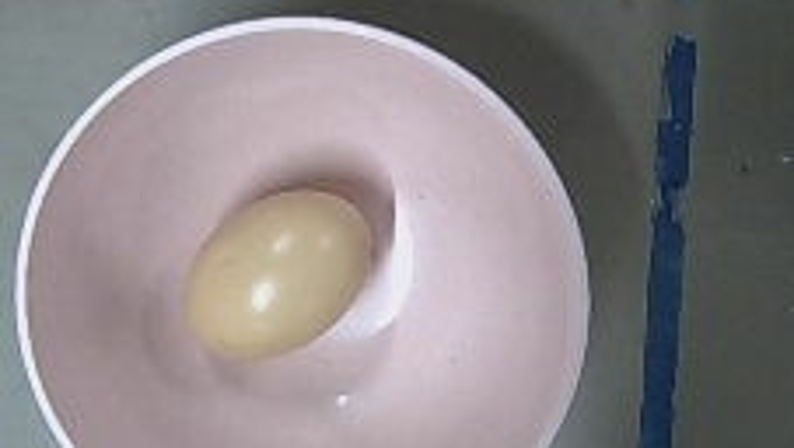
will need to grip the egg near (281, 271), how wide is it Answer: In reality, the egg near (281, 271) is 5.7 centimetres wide.
What's the z-distance of the egg near (281, 271) from the camera? Answer: The egg near (281, 271) sits 45.3 centimetres from the camera.
